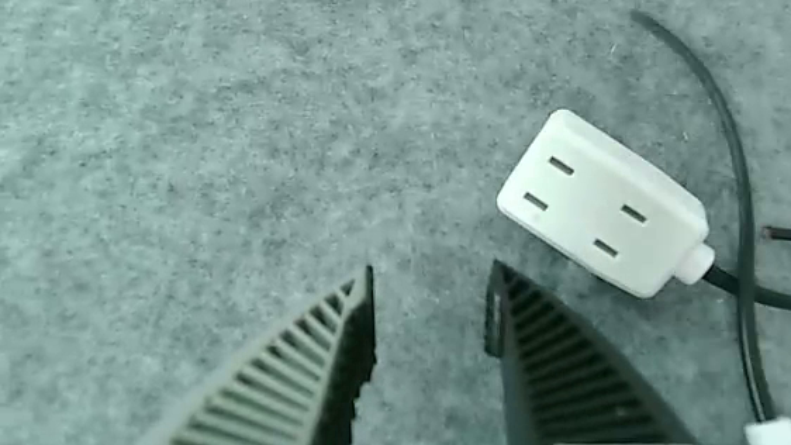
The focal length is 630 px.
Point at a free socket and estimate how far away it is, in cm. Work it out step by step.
Position in the image: (601, 206)
Edge pixels: (525, 154), (703, 272)
Apparent size = √((703 − 525)² + (272 − 154)²) = 214 px
Real size ≈ 5.6 cm
Depth = focal length × real size ÷ apparent size = 630 × 5.6 ÷ 214 = 16.5 cm
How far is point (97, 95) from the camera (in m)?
0.20
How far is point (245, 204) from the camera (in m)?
0.18
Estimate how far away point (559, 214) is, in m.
0.17
